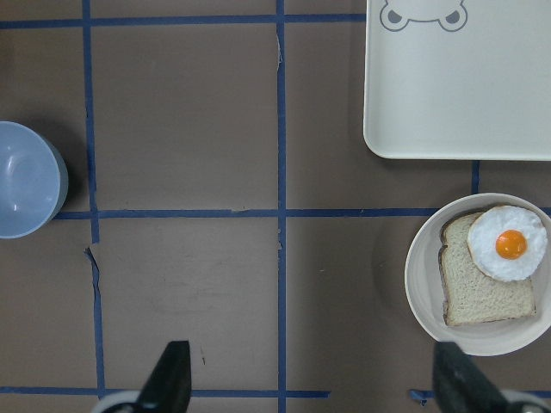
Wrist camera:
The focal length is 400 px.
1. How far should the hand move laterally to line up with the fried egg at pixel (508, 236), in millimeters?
256 millimeters right
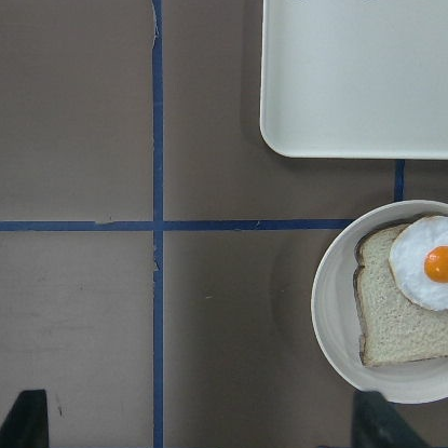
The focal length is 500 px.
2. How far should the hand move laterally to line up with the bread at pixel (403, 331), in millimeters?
225 millimeters right
